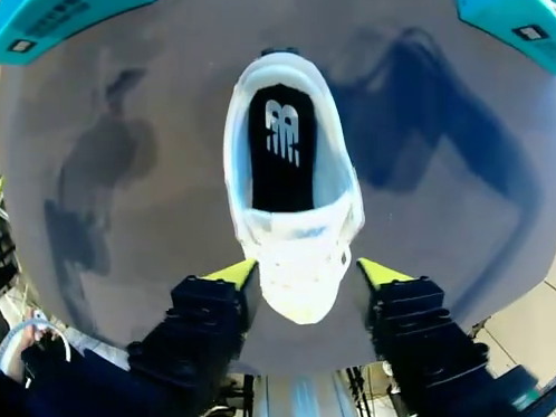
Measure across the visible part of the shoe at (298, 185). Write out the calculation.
Actual span ≈ 9.0 cm
Edge pixels: (229, 202), (354, 172)
Apparent span = √((354 - 229)² + (202 - 172)²) = 129 px
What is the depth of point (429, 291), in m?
0.07
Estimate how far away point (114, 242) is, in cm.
24.6
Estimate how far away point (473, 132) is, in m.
0.28
